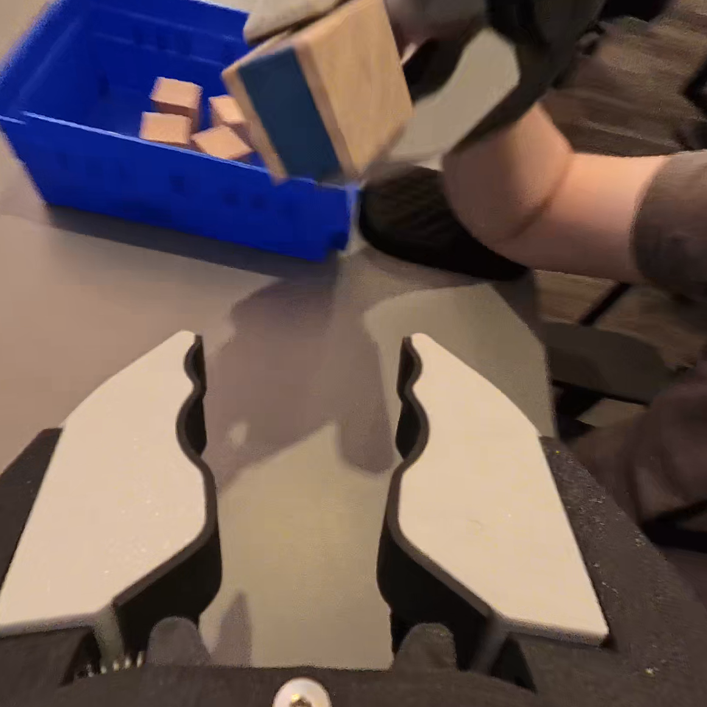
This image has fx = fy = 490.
What's the straight distance from the blue bin seen at column 165, row 188 over to point column 19, row 467, in cm?
Answer: About 37.2 cm apart.
From this vantage point, how far off is the blue bin seen at column 165, row 188, in cm?
Answer: 39.9 cm or so.
Tell me the distance from the viewpoint to point column 670, row 66. Give it in cm.
Answer: It's about 247.6 cm away.
What is the depth value of point column 367, row 298, in cm?
Answer: Point column 367, row 298 sits about 46.5 cm away.
When you look at this photo, can you tell me which of the two, point column 19, row 467 or point column 631, row 446, is positioned farther away from the camera that took it?
Answer: I'd go with point column 631, row 446.
depth check: point column 520, row 564 vs point column 612, row 200, which is farther
Answer: Looks like point column 612, row 200.
